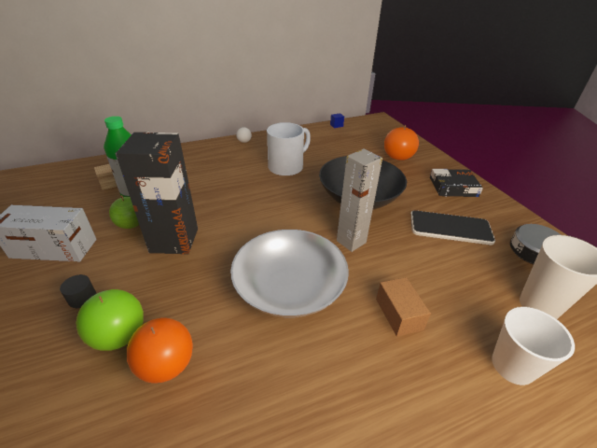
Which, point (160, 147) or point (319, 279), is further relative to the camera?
point (319, 279)

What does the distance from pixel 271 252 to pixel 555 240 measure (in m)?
0.43

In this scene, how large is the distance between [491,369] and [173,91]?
0.97 meters

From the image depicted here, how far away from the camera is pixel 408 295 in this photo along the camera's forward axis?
0.52 meters

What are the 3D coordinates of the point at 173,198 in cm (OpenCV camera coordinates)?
(-19.5, -4.0, 55.5)

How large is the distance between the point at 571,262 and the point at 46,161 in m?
1.20

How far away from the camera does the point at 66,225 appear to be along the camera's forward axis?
0.57 metres

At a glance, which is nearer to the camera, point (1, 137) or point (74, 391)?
point (74, 391)

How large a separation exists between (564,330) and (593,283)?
0.296ft

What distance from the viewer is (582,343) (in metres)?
0.51

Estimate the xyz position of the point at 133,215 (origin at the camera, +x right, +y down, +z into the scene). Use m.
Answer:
(-0.301, -0.016, 0.653)

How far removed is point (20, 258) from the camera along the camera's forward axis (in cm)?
61.3

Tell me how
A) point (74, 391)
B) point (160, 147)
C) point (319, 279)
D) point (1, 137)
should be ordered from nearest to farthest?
point (74, 391) < point (160, 147) < point (319, 279) < point (1, 137)

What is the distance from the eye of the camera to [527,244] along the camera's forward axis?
623 millimetres

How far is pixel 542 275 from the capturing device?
505 mm

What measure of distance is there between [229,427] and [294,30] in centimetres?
99.3

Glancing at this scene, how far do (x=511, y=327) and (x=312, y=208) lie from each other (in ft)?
1.34

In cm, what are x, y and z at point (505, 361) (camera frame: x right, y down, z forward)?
(26.2, 17.4, 45.2)

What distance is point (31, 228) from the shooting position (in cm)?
56.8

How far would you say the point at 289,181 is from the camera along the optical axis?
0.82 meters

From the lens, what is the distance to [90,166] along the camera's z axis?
2.805 ft

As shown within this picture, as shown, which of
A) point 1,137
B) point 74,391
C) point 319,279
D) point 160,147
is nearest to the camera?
point 74,391

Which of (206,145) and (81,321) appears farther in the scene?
(206,145)
